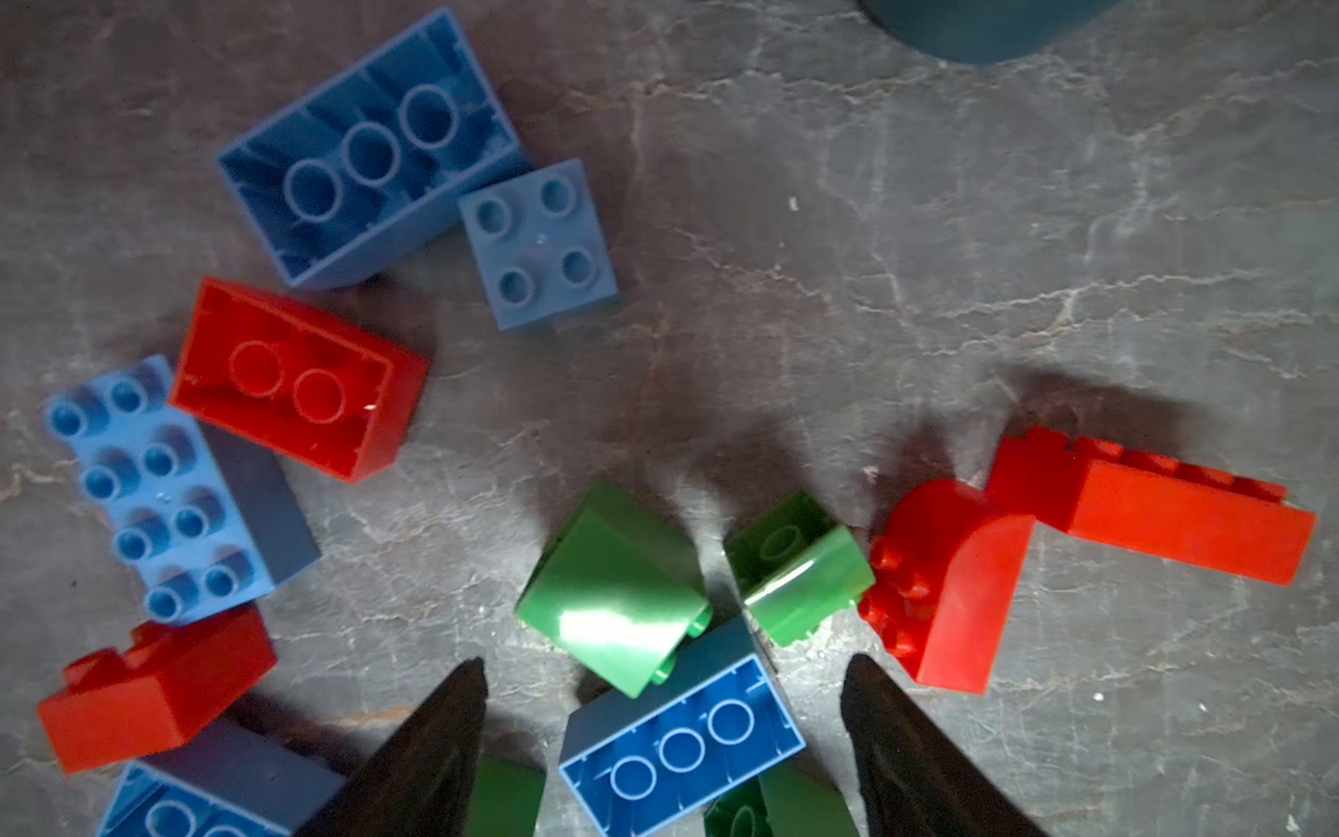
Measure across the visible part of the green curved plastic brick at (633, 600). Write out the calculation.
Actual size ≈ 4.0 cm
Edges: (553, 541), (684, 638)
Size in the image = √((684 - 553)² + (638 - 541)²) = 163 px
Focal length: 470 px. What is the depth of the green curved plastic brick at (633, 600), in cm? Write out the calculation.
Distance from the camera = focal length × actual size / size in the image = 470 × 4.0 / 163 = 11.5 cm
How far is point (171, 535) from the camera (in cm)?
12.4
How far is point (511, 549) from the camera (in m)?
0.148
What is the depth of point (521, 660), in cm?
15.3
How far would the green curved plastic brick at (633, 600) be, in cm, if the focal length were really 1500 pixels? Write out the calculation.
Distance from the camera = focal length × actual size / size in the image = 1500 × 4.0 / 163 = 36.8 cm
